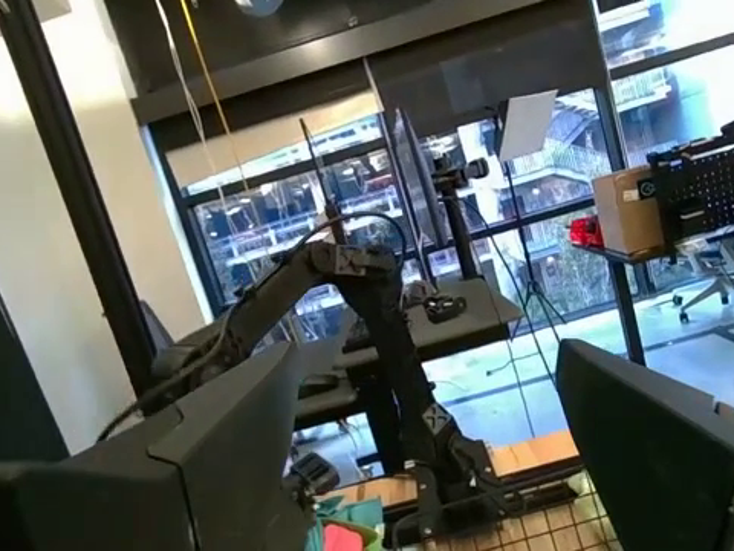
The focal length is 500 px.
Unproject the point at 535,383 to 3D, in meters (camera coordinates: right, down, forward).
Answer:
(1.019, 0.648, 2.936)

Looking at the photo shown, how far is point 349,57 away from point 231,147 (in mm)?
1049

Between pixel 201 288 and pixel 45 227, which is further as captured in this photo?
pixel 201 288

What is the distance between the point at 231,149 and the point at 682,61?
3190 millimetres

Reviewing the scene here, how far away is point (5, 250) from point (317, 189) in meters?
1.915

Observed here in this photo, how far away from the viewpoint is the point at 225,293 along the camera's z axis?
149.11 inches

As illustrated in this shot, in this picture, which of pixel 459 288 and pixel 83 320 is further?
pixel 83 320

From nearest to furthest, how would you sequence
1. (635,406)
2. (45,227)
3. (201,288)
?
(635,406) < (45,227) < (201,288)

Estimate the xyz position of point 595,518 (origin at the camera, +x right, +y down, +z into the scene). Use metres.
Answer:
(0.295, 0.312, 0.621)

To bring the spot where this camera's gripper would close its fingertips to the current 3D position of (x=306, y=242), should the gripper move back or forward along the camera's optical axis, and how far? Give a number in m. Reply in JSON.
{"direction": "forward", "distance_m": 0.494}

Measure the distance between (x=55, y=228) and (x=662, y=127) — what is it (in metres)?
4.165

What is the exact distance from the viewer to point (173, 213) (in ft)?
11.956

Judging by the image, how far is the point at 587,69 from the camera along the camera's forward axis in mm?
3266

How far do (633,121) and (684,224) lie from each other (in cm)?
162.4

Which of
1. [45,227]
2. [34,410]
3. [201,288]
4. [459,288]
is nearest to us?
[459,288]

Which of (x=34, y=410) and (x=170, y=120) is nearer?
(x=34, y=410)

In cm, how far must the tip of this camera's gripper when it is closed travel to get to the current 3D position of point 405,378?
56.4

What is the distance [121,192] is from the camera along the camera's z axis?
352.6cm

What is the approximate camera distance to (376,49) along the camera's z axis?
3.281 m

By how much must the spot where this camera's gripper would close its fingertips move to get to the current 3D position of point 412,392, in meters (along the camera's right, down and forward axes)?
(0.046, 0.138, 0.553)

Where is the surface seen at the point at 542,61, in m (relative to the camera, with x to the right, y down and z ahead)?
(1.184, -1.441, 3.278)

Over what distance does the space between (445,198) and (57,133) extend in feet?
3.347

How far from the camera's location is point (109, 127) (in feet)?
11.328

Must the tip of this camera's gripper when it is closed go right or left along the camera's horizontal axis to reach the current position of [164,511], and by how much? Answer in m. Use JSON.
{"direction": "left", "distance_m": 0.038}

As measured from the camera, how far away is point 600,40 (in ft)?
10.595

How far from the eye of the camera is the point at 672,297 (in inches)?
132.69

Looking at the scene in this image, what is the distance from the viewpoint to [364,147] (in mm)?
3509
